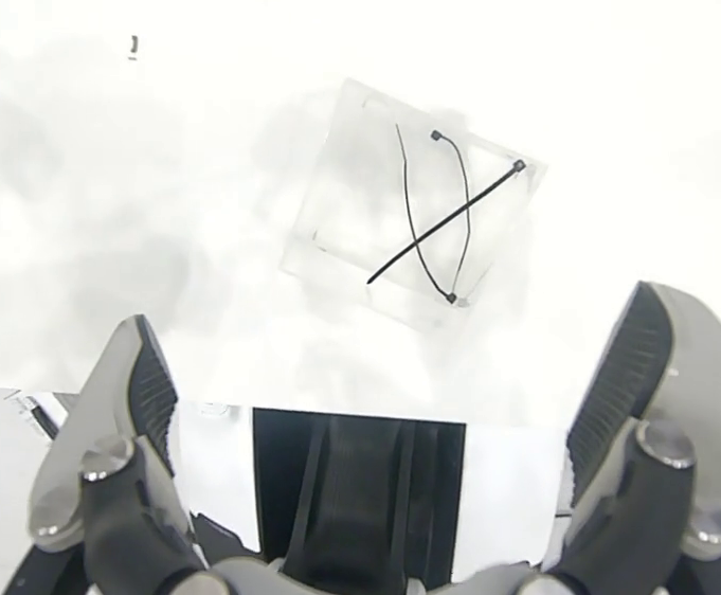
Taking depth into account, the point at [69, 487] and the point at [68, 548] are 1.0 cm apart.
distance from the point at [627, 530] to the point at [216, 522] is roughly 83.3 cm
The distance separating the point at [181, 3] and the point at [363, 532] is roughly 67.6 cm.
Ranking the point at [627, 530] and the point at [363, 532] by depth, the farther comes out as the point at [363, 532].
